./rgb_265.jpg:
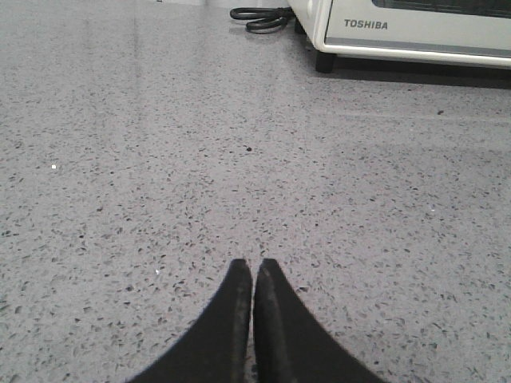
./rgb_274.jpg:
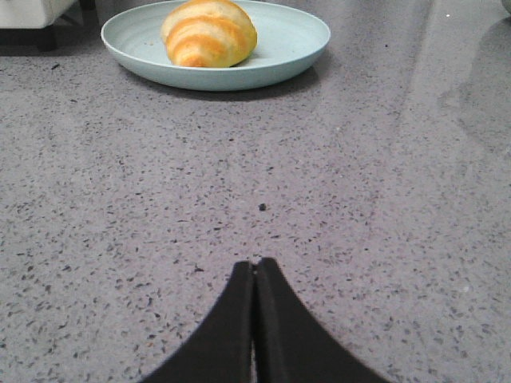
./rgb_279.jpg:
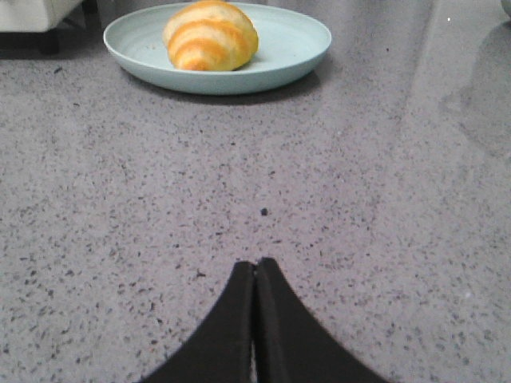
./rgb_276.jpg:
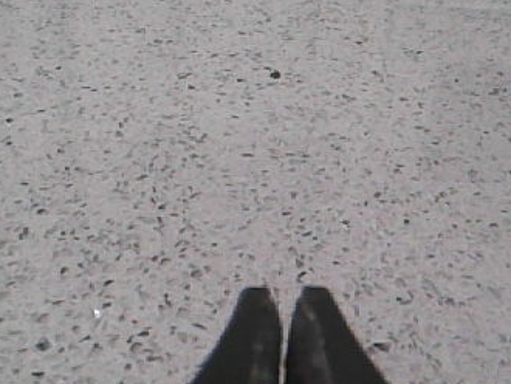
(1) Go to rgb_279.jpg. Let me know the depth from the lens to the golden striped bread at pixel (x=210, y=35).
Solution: 31.4 cm
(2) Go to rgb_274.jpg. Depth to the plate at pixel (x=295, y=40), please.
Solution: 38.6 cm
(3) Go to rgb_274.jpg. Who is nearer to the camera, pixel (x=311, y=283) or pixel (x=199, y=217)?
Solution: pixel (x=311, y=283)
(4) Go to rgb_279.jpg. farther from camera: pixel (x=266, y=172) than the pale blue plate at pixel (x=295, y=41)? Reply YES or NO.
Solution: NO
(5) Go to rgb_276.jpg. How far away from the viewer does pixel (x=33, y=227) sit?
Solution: 19.3 cm
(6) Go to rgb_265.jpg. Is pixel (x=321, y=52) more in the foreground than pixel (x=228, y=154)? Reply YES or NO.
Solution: NO
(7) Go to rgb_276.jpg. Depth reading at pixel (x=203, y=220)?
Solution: 19.9 cm
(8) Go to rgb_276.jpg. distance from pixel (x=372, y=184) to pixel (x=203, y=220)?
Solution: 5.0 cm
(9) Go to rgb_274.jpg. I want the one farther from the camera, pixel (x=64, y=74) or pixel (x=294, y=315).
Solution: pixel (x=64, y=74)
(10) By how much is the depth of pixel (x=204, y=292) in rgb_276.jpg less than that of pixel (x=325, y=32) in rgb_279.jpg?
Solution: 18.3 cm
